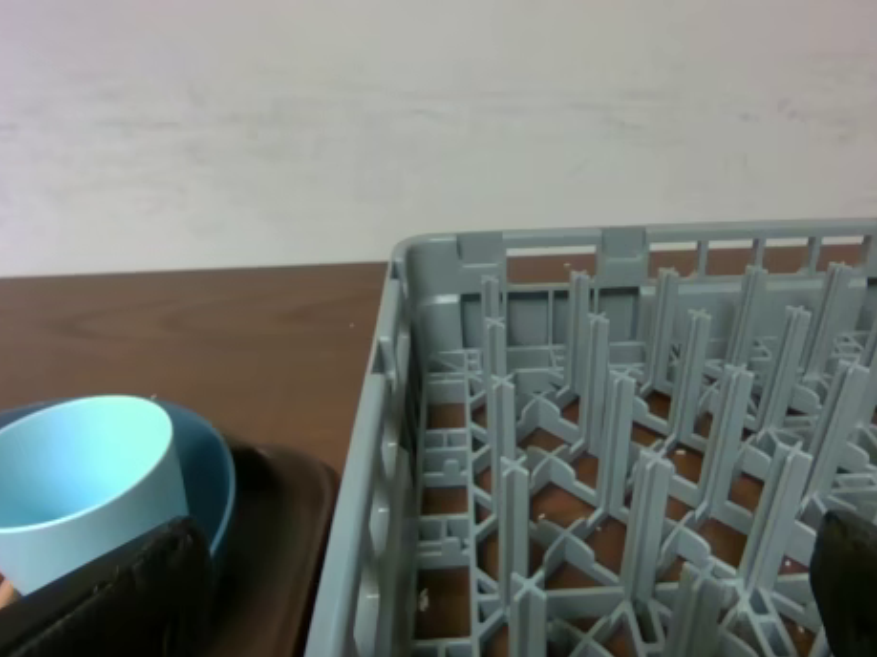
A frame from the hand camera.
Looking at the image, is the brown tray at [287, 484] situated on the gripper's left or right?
Left
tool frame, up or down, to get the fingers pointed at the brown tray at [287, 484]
Down
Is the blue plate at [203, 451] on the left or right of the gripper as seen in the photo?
Left
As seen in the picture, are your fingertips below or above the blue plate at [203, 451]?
Below
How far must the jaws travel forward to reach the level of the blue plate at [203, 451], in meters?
0.182 meters
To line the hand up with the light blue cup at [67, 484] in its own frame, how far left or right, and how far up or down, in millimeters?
Left by 189 millimeters and down by 98 millimeters
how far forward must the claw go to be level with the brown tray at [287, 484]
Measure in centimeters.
20.8 centimeters
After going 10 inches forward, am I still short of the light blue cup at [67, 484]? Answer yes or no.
No
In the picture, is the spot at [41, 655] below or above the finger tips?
Below
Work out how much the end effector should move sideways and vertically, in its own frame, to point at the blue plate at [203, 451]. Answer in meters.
Left by 0.146 meters and down by 0.105 meters
